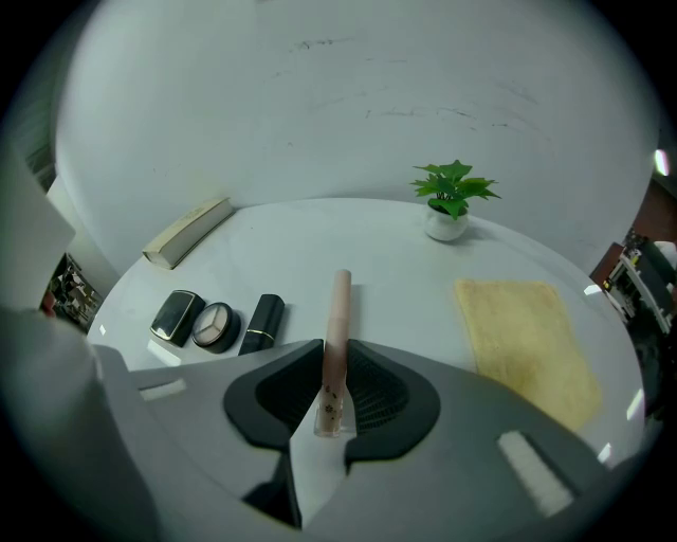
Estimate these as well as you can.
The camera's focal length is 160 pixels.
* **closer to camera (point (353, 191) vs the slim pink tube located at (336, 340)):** slim pink tube located at (336, 340)
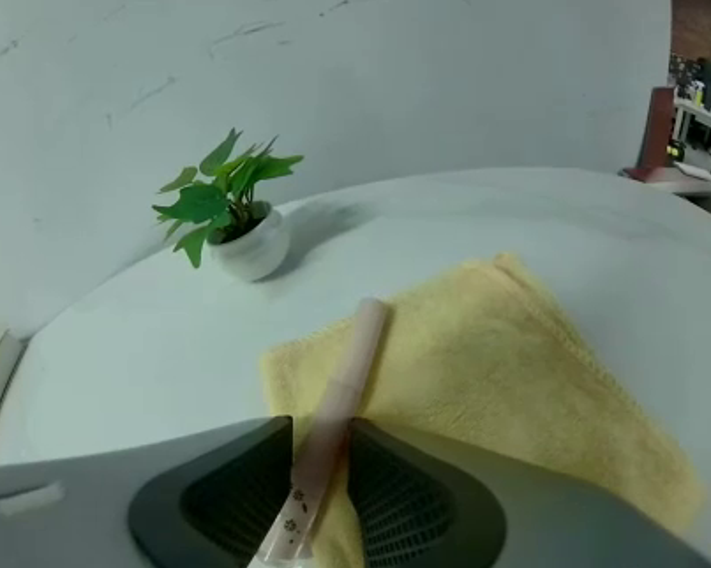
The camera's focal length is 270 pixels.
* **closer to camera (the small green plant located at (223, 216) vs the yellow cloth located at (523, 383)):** yellow cloth
